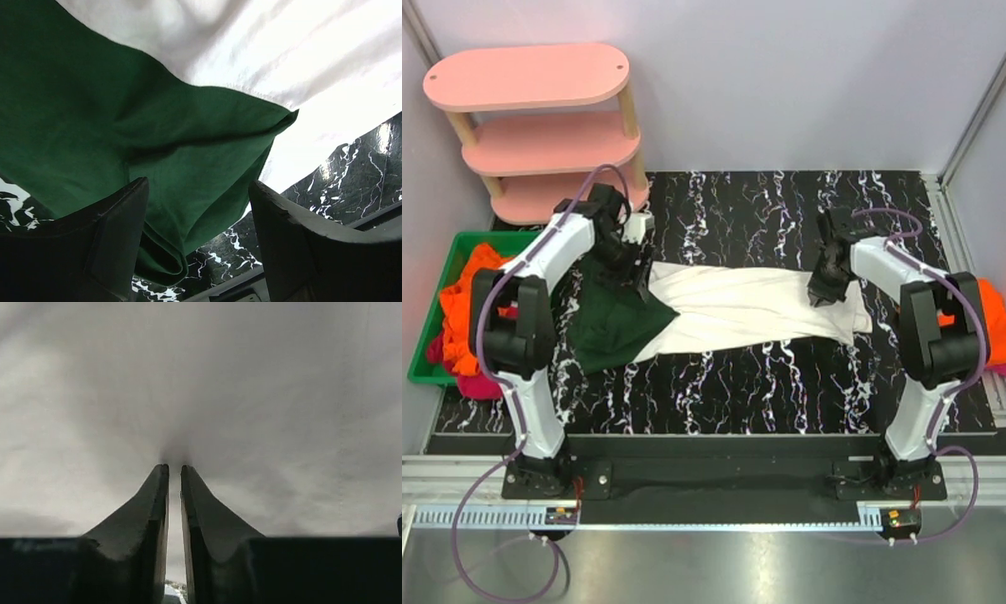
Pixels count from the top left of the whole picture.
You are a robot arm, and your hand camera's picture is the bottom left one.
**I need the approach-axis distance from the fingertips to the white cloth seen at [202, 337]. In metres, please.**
0.031 metres

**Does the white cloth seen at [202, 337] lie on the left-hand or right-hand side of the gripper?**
Right

